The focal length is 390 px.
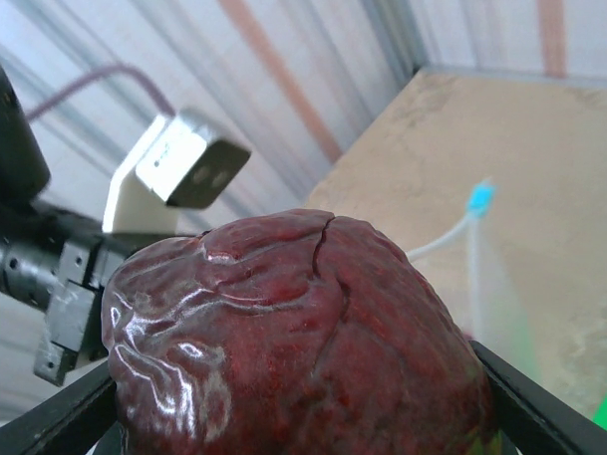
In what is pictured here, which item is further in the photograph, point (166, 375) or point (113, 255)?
point (113, 255)

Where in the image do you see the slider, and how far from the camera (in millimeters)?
(478,198), 556 millimeters

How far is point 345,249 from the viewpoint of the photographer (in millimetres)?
89

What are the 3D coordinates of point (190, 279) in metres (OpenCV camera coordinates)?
(-0.023, 0.011, 0.081)

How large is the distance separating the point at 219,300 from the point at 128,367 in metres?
0.021

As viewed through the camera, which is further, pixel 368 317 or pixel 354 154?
pixel 354 154

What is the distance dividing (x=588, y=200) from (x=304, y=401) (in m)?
0.538

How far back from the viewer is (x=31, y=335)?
643 mm

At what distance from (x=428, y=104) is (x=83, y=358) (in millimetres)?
716

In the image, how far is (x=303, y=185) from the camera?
2.724 ft

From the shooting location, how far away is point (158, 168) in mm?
170

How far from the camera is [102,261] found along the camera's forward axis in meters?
0.155

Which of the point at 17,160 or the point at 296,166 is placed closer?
the point at 17,160

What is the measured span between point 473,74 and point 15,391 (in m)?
0.986

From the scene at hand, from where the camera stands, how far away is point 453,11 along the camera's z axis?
0.678 meters

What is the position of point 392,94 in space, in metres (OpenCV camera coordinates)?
(0.194, -0.292, 0.857)

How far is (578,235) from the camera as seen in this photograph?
0.456m

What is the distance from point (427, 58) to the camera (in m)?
0.812
